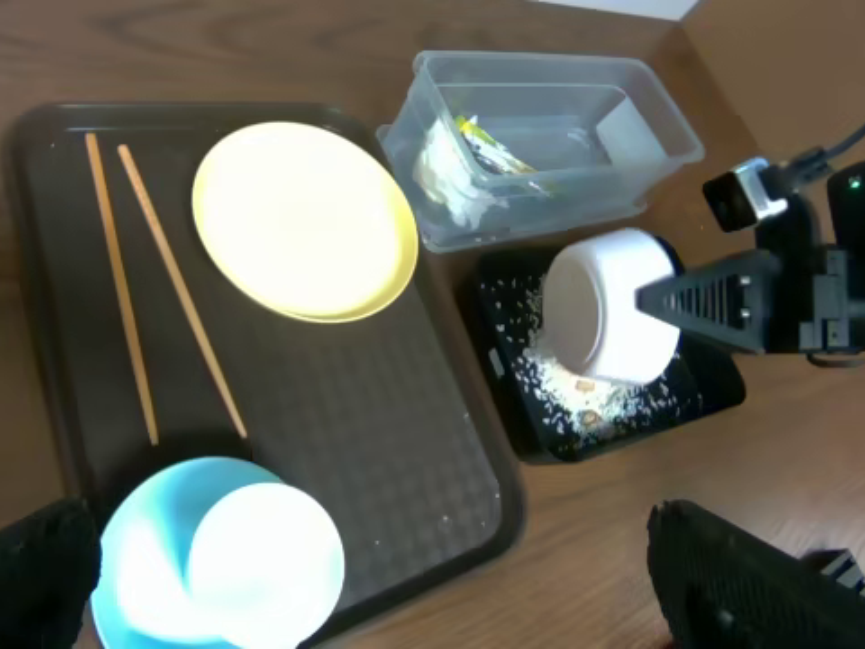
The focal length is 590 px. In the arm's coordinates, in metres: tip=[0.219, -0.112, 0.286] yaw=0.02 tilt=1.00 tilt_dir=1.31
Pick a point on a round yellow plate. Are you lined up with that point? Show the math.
Round yellow plate: at (303, 217)
Where the gripper would land if lowered vertically: (183, 594)
Offset right in the picture ≈ 0.063 m
Offset up in the picture ≈ 0.287 m
Picture right, in the arm's axes = (cos(yaw), sin(yaw)) = (cos(0.02), sin(0.02)) = (1.000, 0.020)
Picture up, in the arm's axes = (-sin(yaw), cos(yaw)) = (-0.020, 1.000)
Move = offset right · picture right + offset up · picture up = 0.063 · (1.000, 0.020) + 0.287 · (-0.020, 1.000) = (0.057, 0.288) m
Goal = tip + move = (0.219, -0.112) + (0.057, 0.288) = (0.276, 0.176) m
Distance to move = √(0.057² + 0.288²) = 0.294 m
Lined up (within 0.02 m)? 0.294 ≥ 0.02, so no
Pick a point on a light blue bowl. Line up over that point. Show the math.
Light blue bowl: at (146, 619)
Where the gripper would land if lowered vertically: (183, 594)
Offset right in the picture ≈ -0.008 m
Offset up in the picture ≈ -0.009 m
Picture right, in the arm's axes = (cos(yaw), sin(yaw)) = (cos(0.02), sin(0.02)) = (1.000, 0.020)
Picture up, in the arm's axes = (-sin(yaw), cos(yaw)) = (-0.020, 1.000)
Move = offset right · picture right + offset up · picture up = -0.008 · (1.000, 0.020) + (-0.009) · (-0.020, 1.000) = (-0.008, -0.009) m
Goal = tip + move = (0.219, -0.112) + (-0.008, -0.009) = (0.211, -0.121) m
Distance to move = √((-0.008)² + (-0.009)²) = 0.012 m
Lined up before the move (within 0.02 m)? 0.012 < 0.02, so yes
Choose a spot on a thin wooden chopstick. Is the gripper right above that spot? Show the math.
Thin wooden chopstick: at (123, 150)
Where the gripper would land if lowered vertically: (183, 594)
Offset right in the picture ≈ -0.080 m
Offset up in the picture ≈ 0.307 m
Picture right, in the arm's axes = (cos(yaw), sin(yaw)) = (cos(0.02), sin(0.02)) = (1.000, 0.020)
Picture up, in the arm's axes = (-sin(yaw), cos(yaw)) = (-0.020, 1.000)
Move = offset right · picture right + offset up · picture up = -0.080 · (1.000, 0.020) + 0.307 · (-0.020, 1.000) = (-0.086, 0.305) m
Goal = tip + move = (0.219, -0.112) + (-0.086, 0.305) = (0.133, 0.193) m
Distance to move = √((-0.086)² + 0.305²) = 0.317 m
Lined up (within 0.02 m)? 0.317 ≥ 0.02, so no
